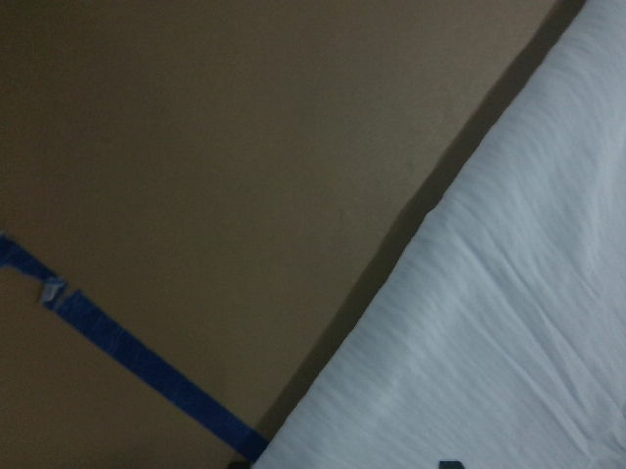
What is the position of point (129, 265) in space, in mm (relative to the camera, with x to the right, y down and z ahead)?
(-64, 10, 157)

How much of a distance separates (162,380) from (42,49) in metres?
0.118

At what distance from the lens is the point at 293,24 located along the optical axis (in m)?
0.172

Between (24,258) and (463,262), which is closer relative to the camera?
(24,258)

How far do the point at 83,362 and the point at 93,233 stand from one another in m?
0.044

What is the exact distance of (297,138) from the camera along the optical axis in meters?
0.176

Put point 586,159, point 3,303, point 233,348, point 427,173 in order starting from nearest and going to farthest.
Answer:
point 3,303, point 233,348, point 427,173, point 586,159

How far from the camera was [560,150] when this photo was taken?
22.6 cm

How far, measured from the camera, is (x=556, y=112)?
0.734 feet

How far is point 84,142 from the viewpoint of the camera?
0.489 feet

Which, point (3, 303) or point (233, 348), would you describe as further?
point (233, 348)

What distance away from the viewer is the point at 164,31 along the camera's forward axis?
15.6 centimetres

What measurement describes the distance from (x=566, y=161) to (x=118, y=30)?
209 millimetres

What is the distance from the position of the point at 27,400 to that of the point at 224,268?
77 mm

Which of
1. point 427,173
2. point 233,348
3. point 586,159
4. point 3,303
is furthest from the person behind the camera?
point 586,159

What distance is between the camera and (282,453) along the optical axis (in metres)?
0.180

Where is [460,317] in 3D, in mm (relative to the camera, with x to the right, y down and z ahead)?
(66, 36, 204)

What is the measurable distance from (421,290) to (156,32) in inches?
5.59

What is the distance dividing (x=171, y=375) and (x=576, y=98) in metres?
0.229

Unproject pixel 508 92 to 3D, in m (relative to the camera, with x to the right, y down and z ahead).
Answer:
(0.091, -0.068, 0.213)

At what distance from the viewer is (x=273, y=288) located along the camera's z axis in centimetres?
17.7

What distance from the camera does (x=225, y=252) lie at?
0.169m

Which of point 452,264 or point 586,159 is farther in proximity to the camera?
point 586,159
